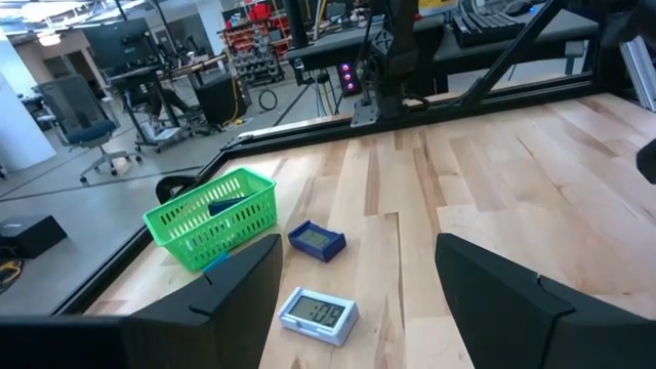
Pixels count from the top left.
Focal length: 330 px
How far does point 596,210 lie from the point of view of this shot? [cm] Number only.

31.7

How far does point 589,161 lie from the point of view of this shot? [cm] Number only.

39.1

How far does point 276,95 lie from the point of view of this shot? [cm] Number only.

503.2

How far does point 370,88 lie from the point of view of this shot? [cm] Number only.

62.1

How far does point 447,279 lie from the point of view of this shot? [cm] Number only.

9.7

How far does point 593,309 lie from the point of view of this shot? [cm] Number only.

6.0

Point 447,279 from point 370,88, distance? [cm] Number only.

56.7

